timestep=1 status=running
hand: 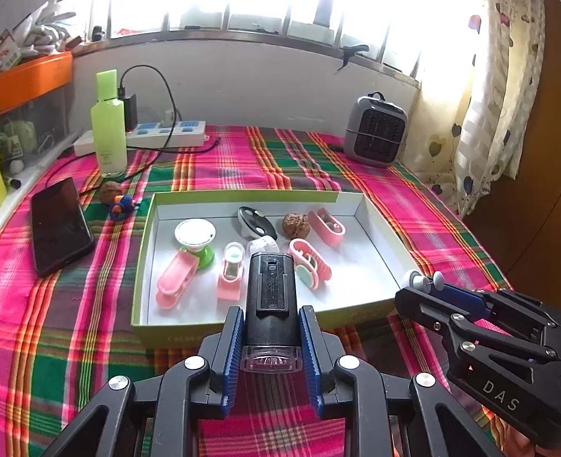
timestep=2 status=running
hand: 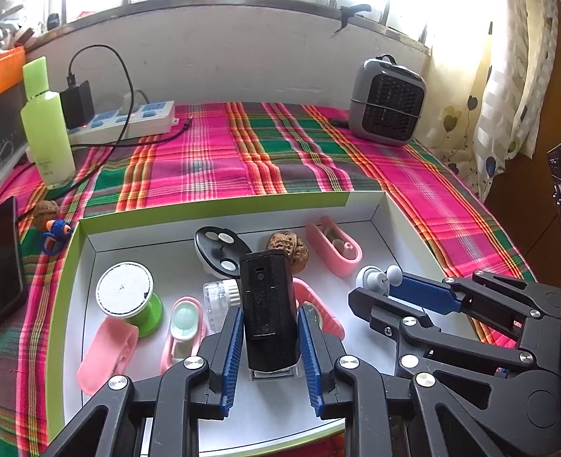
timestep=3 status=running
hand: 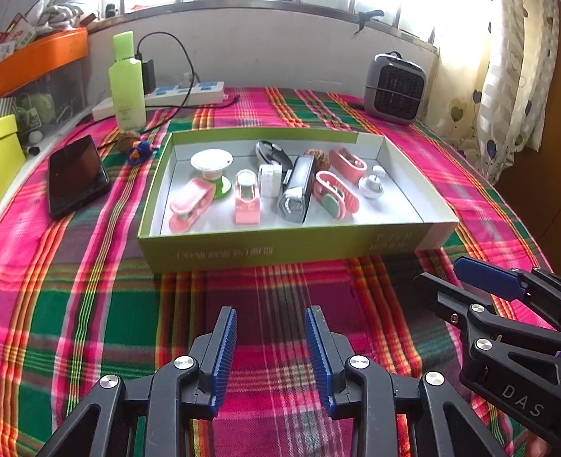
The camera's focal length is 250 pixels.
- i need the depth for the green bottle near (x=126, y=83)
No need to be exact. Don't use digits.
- Two hundred fifty-eight millimetres
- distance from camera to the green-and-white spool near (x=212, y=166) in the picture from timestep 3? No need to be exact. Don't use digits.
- One hundred eighty-nine millimetres
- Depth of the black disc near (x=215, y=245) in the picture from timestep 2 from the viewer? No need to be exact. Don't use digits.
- One hundred fifty-three millimetres
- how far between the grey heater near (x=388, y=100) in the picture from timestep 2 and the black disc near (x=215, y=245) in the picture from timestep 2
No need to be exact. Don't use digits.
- Three hundred twenty-seven millimetres
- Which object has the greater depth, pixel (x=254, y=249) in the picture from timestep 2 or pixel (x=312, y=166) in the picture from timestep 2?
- Pixel (x=312, y=166) in the picture from timestep 2
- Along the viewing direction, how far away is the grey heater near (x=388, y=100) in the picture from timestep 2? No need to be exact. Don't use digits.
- Three hundred seventeen millimetres
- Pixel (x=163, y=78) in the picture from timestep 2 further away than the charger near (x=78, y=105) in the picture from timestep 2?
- Yes
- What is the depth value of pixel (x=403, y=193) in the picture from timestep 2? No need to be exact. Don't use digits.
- Two hundred seventy-one millimetres
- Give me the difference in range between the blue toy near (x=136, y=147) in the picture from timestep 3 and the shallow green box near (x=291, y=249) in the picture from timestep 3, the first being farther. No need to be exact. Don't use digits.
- Seventy-nine millimetres
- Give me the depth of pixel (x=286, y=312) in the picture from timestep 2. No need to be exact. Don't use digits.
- One hundred fourteen millimetres
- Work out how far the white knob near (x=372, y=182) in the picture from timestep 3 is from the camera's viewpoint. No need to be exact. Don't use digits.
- Two hundred twenty-five millimetres
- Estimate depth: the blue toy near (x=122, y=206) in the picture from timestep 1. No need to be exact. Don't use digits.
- Two hundred thirty-six millimetres
